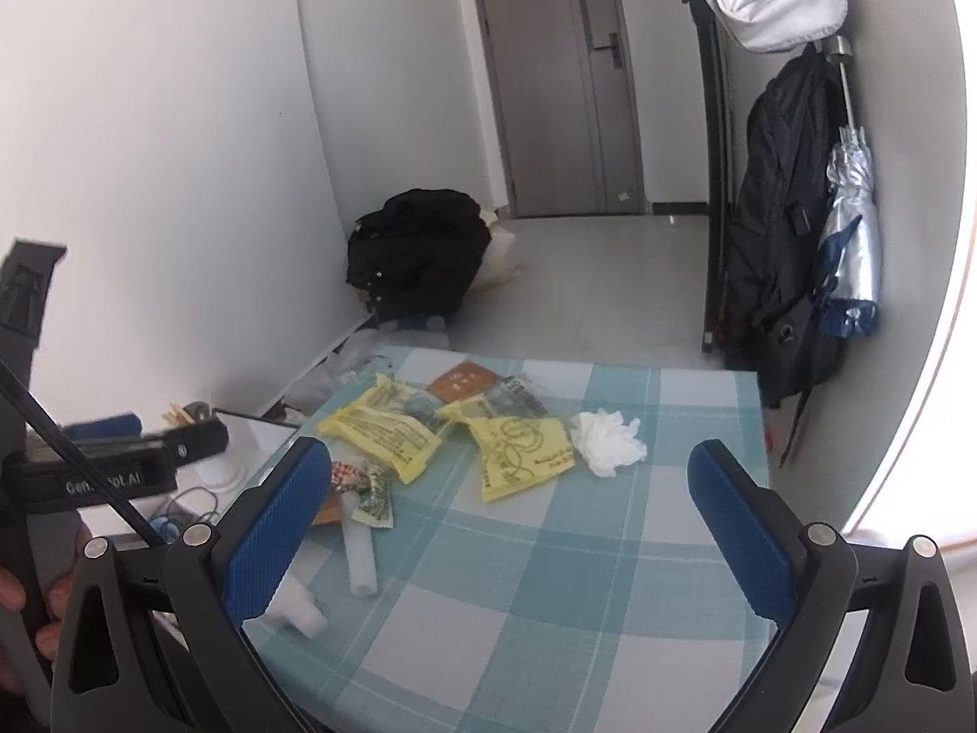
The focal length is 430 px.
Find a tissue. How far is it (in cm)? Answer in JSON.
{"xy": [606, 438], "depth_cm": 31.4}
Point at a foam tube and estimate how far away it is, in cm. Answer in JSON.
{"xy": [360, 555], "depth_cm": 25.8}
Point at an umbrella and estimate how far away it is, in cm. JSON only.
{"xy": [848, 245], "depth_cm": 33.0}
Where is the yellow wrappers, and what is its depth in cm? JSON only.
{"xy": [523, 453], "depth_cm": 31.8}
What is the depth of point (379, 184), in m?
1.530
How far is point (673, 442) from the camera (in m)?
0.323
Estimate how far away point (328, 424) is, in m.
0.383
